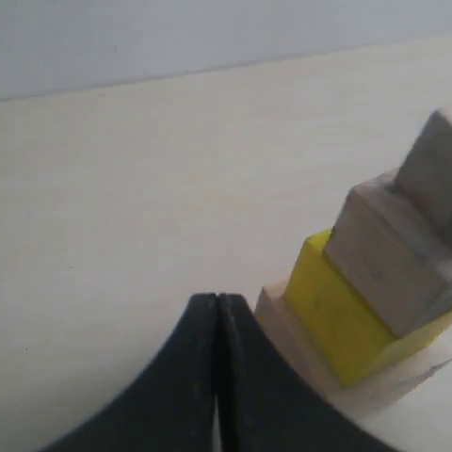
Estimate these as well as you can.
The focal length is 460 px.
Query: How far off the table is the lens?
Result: 319 millimetres.
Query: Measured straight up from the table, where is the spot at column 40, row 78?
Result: 16 millimetres.
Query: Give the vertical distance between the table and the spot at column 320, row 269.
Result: 129 millimetres.
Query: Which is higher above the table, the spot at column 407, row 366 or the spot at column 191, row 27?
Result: The spot at column 407, row 366.
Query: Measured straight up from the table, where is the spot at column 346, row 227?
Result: 165 millimetres.
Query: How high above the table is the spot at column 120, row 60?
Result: 27 millimetres.
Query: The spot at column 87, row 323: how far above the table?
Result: 0 millimetres.
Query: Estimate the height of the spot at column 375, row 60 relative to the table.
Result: 0 millimetres.
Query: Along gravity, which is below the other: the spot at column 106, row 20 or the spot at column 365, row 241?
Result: The spot at column 106, row 20.
